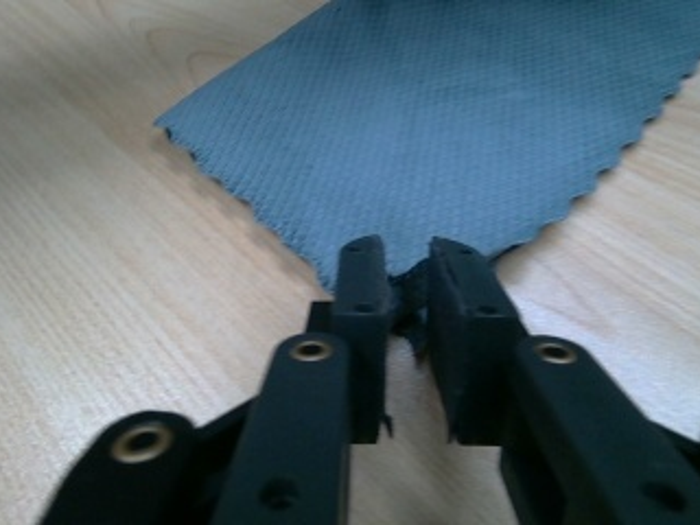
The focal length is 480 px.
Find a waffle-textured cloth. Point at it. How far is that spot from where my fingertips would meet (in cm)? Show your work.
Where the fingertips would meet: pixel (404, 290), depth ~ 11.2 cm
Waffle-textured cloth: pixel (423, 119), depth ~ 15.0 cm
Forward = object depth - fingertip depth = 15.0 - 11.2 = 3.8 cm
Right of the fingertips ~ 0.9 cm
Down from the fingertips ~ -5.2 cm
Straight-line distance = sqrt(forward**2 + right**2 + down**2) = sqrt(3.8**2 + 0.9**2 + (-5.2)**2) = 6.5 cm
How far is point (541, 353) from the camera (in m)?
0.07
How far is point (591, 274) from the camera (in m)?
0.12
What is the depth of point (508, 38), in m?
0.17
